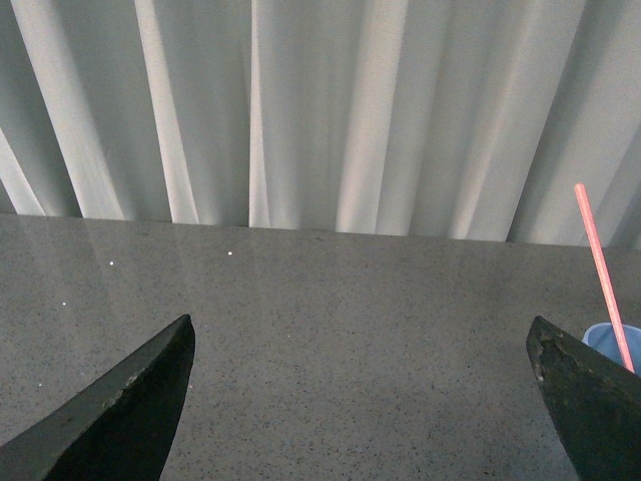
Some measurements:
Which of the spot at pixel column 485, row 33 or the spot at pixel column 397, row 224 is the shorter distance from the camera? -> The spot at pixel column 485, row 33
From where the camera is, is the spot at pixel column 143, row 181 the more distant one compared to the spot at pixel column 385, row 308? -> Yes
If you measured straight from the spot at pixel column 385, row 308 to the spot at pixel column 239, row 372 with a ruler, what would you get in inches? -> 7.9 in
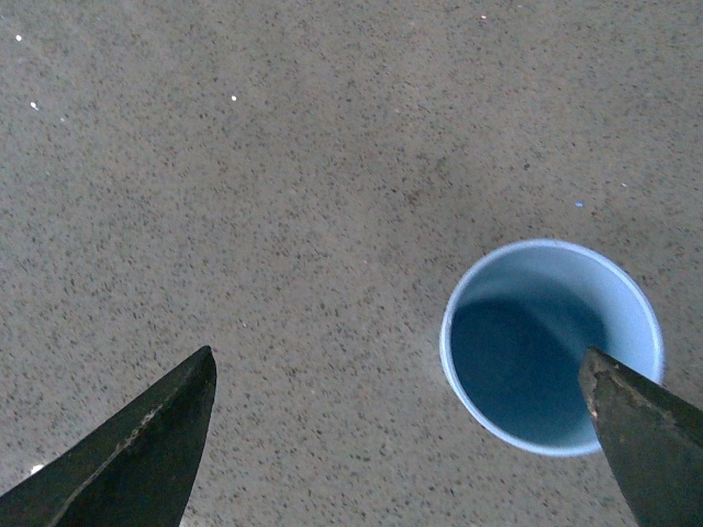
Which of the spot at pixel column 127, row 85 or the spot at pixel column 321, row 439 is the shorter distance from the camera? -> The spot at pixel column 321, row 439
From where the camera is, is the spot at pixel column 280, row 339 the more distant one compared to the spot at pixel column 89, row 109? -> No
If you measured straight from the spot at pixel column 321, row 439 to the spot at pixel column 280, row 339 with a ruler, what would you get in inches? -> 2.5 in
